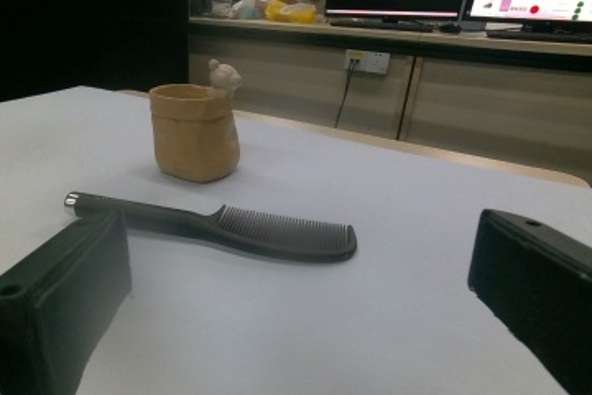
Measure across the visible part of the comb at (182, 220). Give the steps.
Actual span ≈ 21.7 cm
Endpoints: (64, 202), (355, 248)
Span in the image = √((355 − 64)² + (248 − 202)²) = 295 px
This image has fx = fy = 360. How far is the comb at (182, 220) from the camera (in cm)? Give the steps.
Depth = focal length × actual span / span in the image = 360 × 21.7 / 295 = 26.5 cm
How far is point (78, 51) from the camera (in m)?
1.505
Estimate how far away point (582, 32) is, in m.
1.316
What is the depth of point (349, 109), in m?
1.537
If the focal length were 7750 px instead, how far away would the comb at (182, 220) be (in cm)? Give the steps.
Depth = focal length × actual span / span in the image = 7750 × 21.7 / 295 = 570.1 cm
